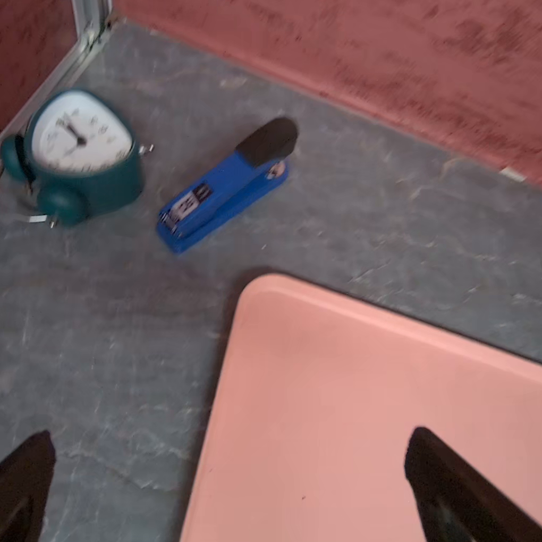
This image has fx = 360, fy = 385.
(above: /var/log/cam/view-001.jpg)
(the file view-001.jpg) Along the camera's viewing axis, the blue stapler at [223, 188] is 29.6 cm out.
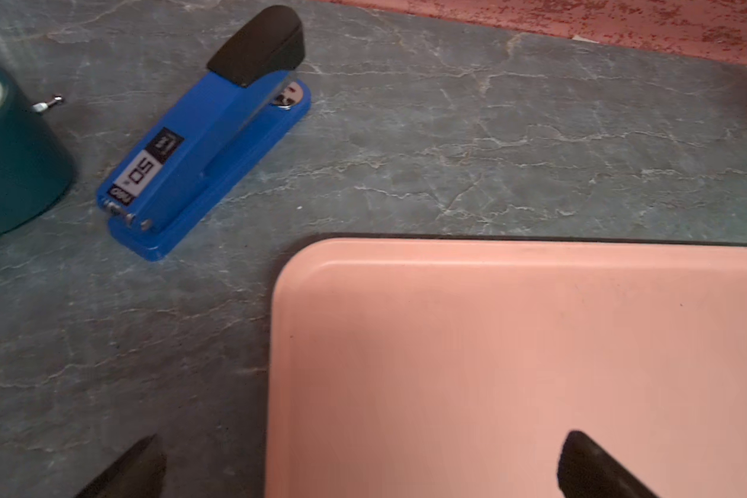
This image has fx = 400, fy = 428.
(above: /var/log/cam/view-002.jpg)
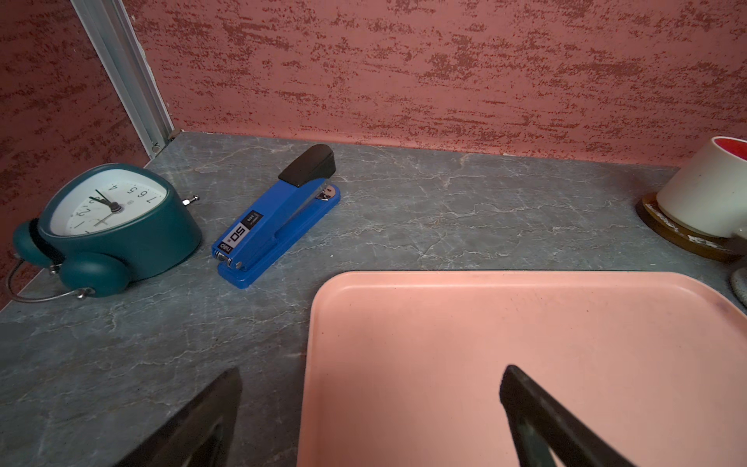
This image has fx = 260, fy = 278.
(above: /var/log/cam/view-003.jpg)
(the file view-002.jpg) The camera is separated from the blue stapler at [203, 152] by 20.5 cm.
